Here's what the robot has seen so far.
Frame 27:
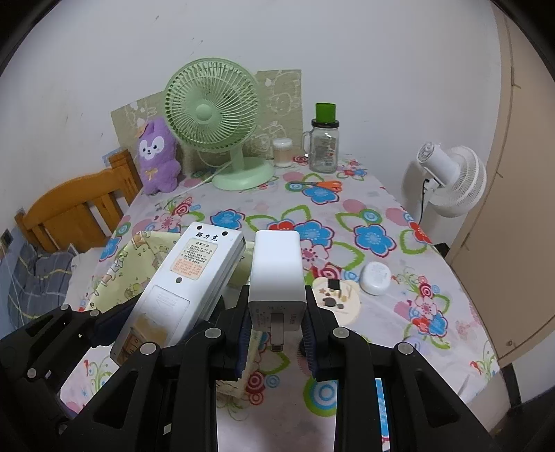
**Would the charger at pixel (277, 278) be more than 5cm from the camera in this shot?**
yep

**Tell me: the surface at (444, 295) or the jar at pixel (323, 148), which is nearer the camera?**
the surface at (444, 295)

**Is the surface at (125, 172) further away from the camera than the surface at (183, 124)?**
yep

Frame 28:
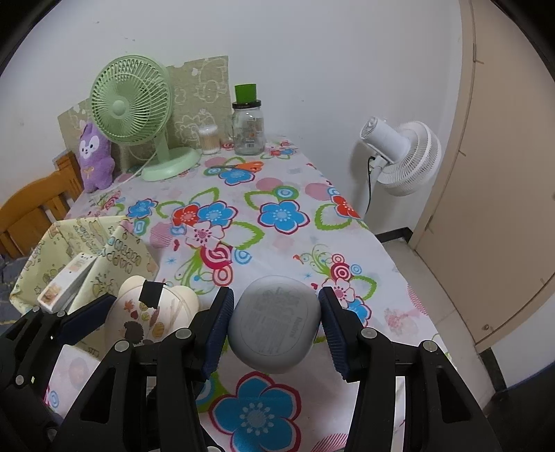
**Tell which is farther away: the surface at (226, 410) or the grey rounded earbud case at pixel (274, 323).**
the surface at (226, 410)

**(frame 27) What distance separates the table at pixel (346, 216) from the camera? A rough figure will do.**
41cm

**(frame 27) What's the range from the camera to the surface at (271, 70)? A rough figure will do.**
46cm

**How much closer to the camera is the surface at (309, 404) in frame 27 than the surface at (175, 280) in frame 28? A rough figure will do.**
7cm

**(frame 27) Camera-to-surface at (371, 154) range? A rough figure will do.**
66cm

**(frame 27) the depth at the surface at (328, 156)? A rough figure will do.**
51cm

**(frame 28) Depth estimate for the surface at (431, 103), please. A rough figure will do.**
61cm

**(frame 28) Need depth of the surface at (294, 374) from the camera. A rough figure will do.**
17cm

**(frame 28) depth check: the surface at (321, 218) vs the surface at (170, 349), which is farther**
the surface at (321, 218)

